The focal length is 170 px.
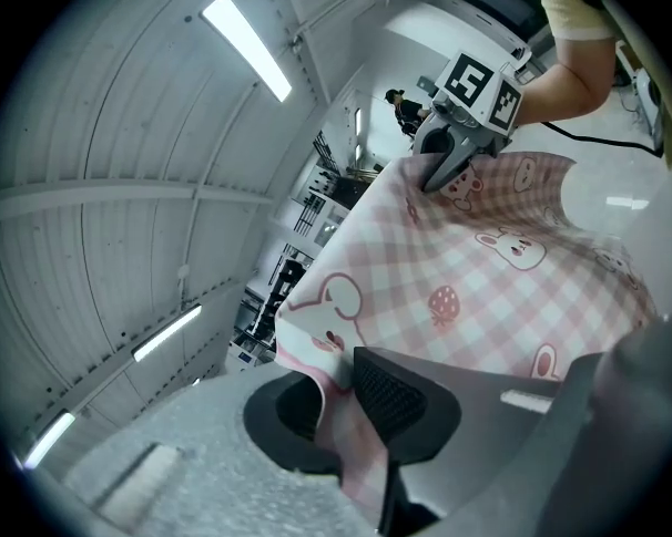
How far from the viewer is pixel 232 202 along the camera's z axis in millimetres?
2072

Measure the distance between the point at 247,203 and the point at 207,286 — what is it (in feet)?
5.25

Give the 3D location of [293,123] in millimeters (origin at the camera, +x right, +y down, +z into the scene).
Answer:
(-668, -2213, 2038)

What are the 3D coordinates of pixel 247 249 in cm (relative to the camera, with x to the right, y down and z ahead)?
(-172.9, -36.9, 306.9)

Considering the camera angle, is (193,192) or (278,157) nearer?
(193,192)

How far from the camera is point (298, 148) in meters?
2.42

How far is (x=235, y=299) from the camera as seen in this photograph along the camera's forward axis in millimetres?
3590

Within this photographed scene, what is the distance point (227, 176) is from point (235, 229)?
3.333ft

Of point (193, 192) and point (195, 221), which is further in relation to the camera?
point (195, 221)

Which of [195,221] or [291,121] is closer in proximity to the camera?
[195,221]

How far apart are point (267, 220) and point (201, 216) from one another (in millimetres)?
1280

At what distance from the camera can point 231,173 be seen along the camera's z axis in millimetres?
1712

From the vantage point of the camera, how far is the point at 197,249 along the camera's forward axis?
6.247 feet

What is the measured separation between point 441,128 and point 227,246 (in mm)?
3110

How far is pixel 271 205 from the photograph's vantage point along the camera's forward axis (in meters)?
2.78

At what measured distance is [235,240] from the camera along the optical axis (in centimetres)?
270.0

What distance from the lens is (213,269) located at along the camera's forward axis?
2.48 m
